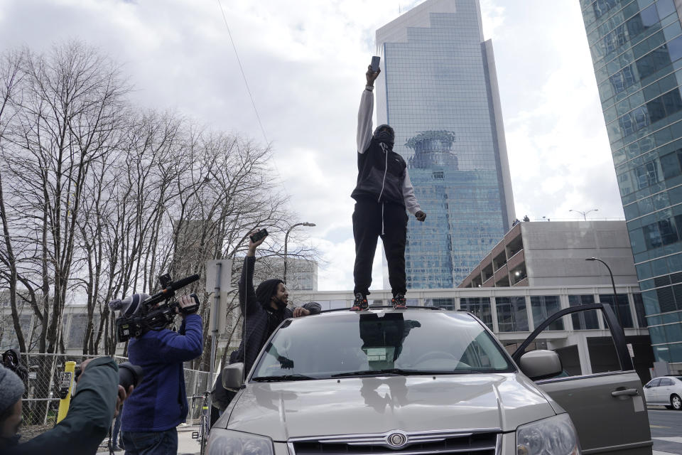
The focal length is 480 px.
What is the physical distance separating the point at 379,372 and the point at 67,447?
176 cm

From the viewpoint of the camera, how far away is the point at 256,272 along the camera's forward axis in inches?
874

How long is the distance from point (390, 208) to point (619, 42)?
4338cm

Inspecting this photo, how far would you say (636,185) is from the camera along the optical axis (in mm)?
37656

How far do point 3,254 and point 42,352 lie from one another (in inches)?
140

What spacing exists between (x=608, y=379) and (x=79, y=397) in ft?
11.4

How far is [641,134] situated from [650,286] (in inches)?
459

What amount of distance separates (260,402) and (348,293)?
5119cm

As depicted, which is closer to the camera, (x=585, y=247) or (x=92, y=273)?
(x=92, y=273)

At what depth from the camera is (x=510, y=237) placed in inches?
2611

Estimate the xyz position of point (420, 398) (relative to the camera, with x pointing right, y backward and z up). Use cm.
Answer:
(38, -229, -81)

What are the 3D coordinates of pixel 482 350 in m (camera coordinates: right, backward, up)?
(0.90, -3.05, -0.78)

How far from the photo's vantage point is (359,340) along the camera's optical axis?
3215mm

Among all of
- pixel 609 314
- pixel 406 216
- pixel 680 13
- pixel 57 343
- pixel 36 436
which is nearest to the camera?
pixel 36 436

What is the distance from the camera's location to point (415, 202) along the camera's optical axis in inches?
210

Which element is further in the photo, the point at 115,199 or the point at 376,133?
the point at 115,199

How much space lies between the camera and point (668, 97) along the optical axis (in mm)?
34844

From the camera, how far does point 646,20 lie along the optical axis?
36.8 meters

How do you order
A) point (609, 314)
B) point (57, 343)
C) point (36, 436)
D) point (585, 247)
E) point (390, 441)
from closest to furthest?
1. point (36, 436)
2. point (390, 441)
3. point (609, 314)
4. point (57, 343)
5. point (585, 247)

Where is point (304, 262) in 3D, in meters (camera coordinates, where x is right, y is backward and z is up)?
(-1.75, -23.12, -1.68)

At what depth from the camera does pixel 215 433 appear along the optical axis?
2.22 m

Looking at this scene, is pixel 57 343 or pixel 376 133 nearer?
pixel 376 133

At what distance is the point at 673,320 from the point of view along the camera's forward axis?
113 feet
